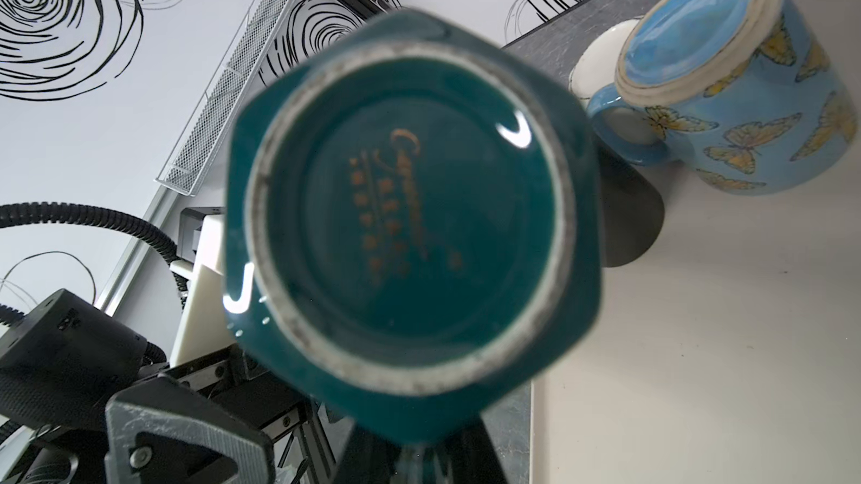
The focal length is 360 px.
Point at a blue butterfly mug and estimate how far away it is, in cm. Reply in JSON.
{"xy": [725, 73], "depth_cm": 18.1}
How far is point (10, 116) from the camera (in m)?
0.548
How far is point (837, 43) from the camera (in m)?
0.241
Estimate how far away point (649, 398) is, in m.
0.245
